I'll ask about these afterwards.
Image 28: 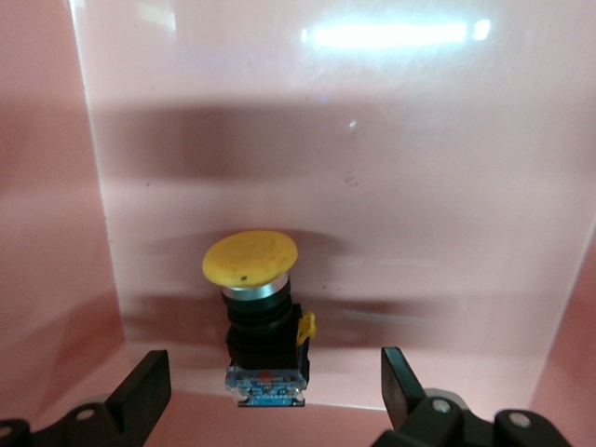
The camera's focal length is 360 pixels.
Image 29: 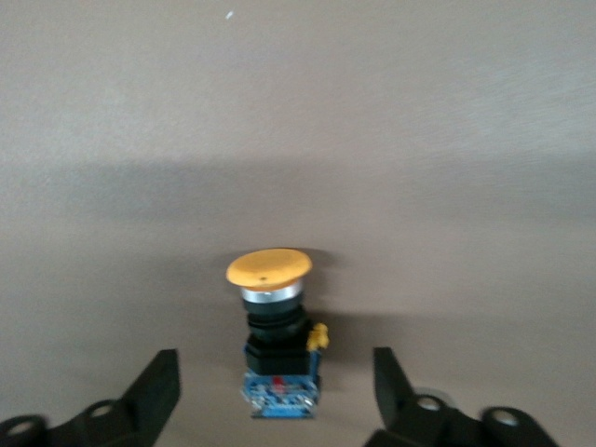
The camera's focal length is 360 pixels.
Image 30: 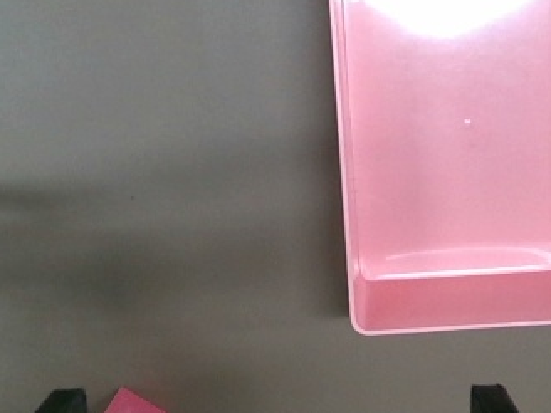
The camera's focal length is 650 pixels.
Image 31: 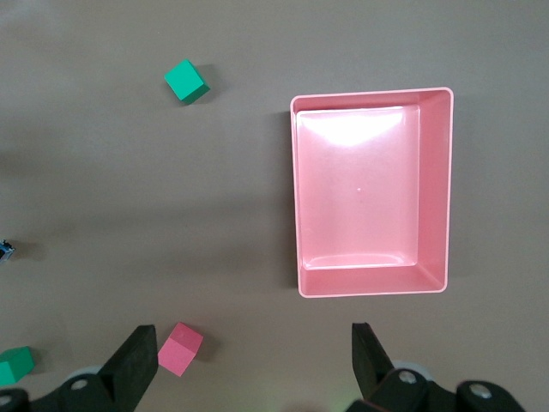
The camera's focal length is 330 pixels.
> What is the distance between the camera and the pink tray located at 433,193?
55.4 centimetres
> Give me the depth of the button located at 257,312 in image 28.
14.5 centimetres
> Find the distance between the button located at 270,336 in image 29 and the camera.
16.7 centimetres
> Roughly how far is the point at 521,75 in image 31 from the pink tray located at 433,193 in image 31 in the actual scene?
25.5 centimetres
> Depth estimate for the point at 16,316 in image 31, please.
68.4 centimetres
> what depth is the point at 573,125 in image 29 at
15.8 centimetres
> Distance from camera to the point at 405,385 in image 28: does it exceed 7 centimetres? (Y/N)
Y
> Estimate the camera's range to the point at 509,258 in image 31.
62.1 centimetres
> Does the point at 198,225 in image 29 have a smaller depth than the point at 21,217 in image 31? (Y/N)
Y
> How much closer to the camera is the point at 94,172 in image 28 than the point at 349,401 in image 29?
4.1 centimetres
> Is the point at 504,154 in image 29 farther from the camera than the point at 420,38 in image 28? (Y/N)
Y
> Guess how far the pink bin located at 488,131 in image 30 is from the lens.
59.5 centimetres
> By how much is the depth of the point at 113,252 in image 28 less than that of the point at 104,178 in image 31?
45.0 centimetres
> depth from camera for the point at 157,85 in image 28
14.4 centimetres
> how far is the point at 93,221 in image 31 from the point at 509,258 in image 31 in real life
79.9 centimetres
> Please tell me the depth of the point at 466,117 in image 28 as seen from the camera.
13.8 centimetres
